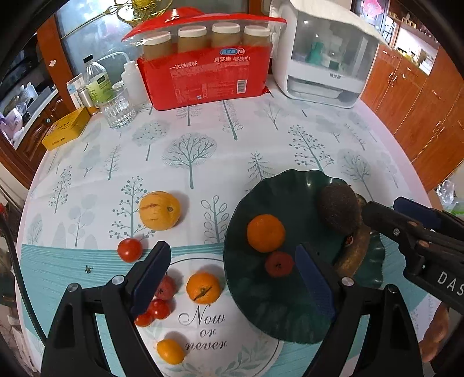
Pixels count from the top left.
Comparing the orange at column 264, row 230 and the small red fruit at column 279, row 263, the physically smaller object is the small red fruit.
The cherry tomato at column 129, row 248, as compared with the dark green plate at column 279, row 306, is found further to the left in the image.
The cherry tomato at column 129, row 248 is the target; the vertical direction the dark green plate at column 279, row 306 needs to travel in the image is up.
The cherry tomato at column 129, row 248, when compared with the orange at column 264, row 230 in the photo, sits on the left.
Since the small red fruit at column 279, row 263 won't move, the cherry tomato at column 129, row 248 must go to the right in the image to meet it.
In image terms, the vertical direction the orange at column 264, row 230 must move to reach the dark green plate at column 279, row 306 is down.
